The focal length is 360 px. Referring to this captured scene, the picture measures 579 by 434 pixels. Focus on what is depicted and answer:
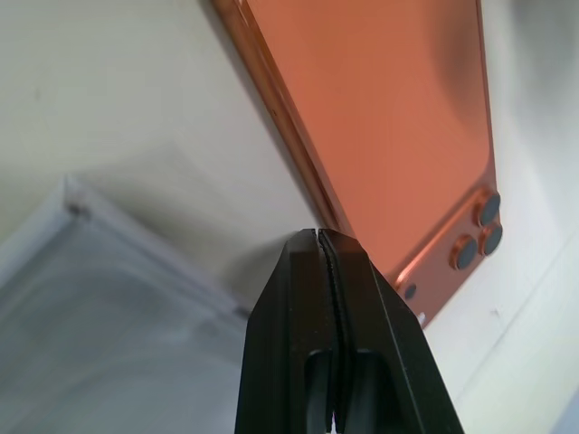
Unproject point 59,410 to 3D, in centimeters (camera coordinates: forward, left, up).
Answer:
(8.3, 5.3, -4.6)

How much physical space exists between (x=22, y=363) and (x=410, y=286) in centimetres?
11.8

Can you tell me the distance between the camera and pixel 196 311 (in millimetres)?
94

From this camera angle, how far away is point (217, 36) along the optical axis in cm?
8.1

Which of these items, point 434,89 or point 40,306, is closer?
point 40,306

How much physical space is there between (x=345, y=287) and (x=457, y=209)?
0.288 ft

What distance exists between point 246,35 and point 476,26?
0.086 m

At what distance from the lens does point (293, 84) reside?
8.0 centimetres

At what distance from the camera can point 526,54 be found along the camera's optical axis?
15.7 centimetres

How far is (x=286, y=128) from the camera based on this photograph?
3.39 inches

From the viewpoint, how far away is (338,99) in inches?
3.39

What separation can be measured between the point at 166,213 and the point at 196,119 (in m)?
0.023

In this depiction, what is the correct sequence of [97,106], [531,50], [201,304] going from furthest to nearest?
[531,50]
[201,304]
[97,106]

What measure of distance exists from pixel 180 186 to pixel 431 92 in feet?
0.261

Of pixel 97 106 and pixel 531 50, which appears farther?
pixel 531 50

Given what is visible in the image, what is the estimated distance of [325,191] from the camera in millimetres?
94

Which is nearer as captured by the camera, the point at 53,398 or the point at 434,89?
the point at 53,398

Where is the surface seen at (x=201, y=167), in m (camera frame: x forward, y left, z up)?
(0.087, 0.020, 0.012)

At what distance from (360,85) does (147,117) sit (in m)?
0.052

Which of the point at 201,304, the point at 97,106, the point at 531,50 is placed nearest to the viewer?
the point at 97,106

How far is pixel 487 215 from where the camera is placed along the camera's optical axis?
5.66 inches

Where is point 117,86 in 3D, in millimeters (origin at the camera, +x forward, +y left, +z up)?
(73, 35, 27)

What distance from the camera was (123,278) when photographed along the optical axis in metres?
0.081
